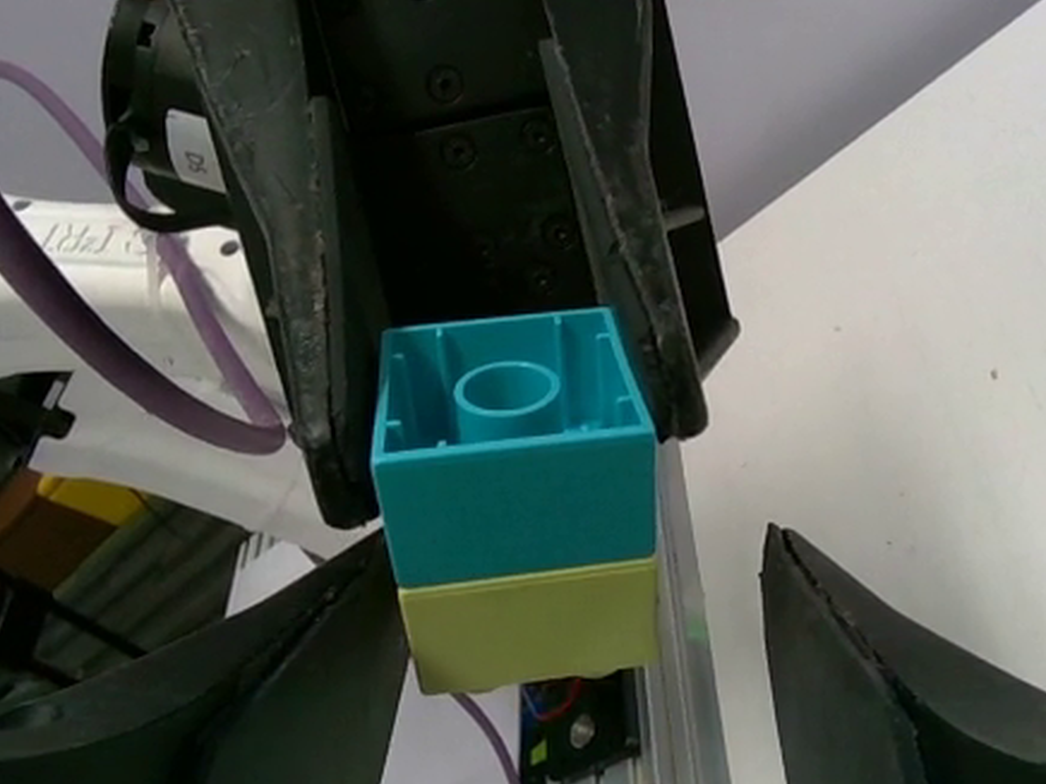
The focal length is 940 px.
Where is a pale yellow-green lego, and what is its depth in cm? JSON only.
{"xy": [562, 622], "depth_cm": 12.4}
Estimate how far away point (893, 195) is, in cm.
62.1
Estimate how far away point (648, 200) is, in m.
0.127
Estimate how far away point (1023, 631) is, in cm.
42.6
